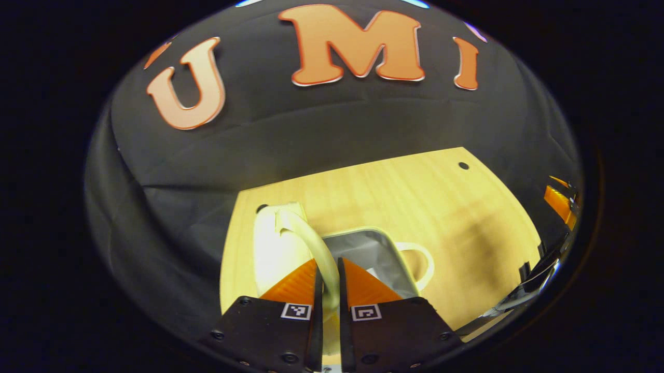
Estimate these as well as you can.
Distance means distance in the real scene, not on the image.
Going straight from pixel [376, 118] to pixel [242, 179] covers 52 cm.
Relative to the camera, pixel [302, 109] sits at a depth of 40 cm.
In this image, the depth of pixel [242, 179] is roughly 56 cm.
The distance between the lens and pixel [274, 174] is 58 cm.
